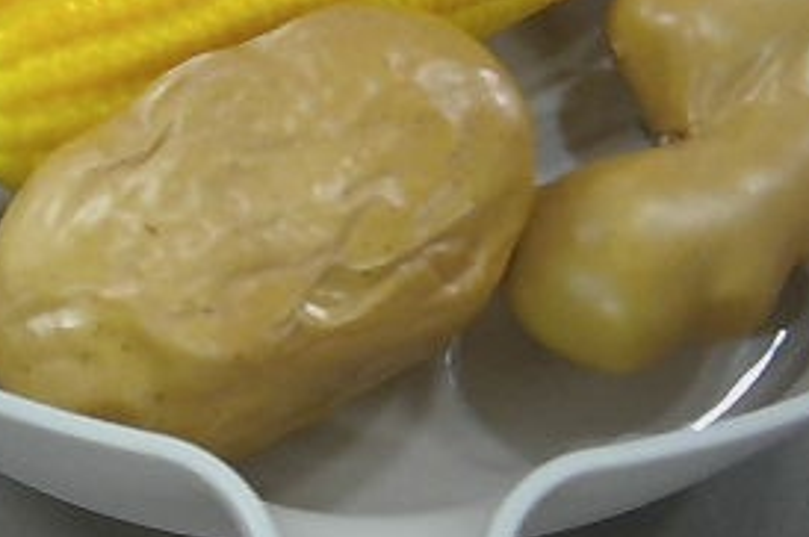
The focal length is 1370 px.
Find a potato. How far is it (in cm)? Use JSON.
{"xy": [281, 228], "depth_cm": 20.4}
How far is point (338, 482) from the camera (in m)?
0.234
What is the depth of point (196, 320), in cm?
19.9
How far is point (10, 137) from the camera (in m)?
0.227
